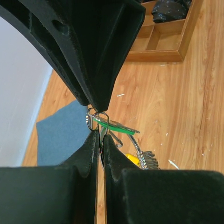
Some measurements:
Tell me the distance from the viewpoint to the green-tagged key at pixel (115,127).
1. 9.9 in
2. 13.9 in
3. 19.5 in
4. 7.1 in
4. 7.1 in
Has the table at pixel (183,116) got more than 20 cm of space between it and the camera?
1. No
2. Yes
2. Yes
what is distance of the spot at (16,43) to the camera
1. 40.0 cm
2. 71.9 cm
2. 71.9 cm
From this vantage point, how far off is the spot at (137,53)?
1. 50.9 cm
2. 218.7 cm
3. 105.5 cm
1. 50.9 cm
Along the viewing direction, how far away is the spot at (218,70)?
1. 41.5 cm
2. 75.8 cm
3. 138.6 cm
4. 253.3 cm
1. 41.5 cm
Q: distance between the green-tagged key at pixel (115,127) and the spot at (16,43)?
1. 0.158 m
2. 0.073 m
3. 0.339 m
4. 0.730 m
4. 0.730 m
